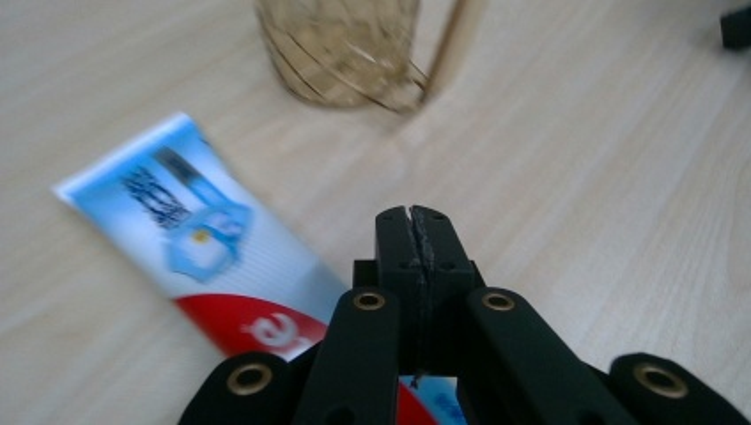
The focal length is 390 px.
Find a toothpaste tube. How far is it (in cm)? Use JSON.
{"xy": [254, 287], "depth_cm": 14.4}
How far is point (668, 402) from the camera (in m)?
0.05
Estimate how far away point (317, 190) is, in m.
0.17
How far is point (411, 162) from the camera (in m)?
0.18
